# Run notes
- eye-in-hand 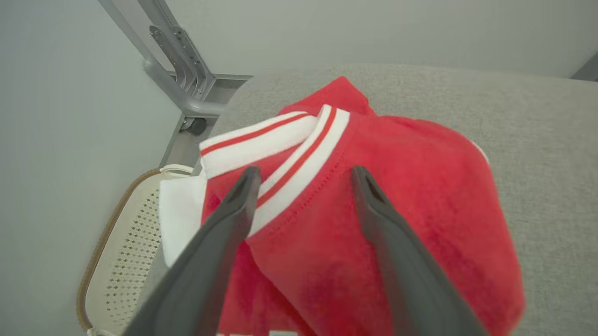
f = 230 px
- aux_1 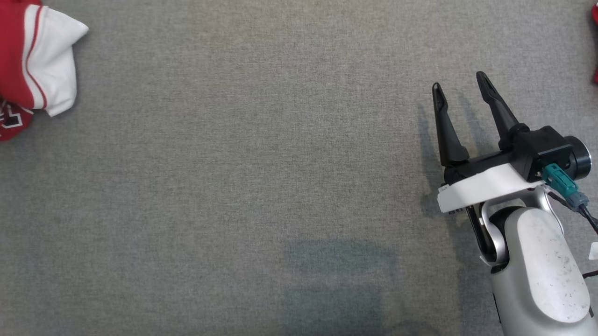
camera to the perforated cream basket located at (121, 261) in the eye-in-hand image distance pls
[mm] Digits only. 438
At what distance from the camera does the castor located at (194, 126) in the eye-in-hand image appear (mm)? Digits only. 671
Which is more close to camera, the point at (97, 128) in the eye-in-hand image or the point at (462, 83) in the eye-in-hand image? point at (462, 83) in the eye-in-hand image
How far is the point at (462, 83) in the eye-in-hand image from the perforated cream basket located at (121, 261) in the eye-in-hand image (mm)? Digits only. 633
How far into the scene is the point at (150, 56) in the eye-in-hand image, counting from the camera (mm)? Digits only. 530
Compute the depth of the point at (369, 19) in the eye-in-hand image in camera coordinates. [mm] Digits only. 463
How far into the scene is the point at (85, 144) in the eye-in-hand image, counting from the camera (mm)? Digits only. 397
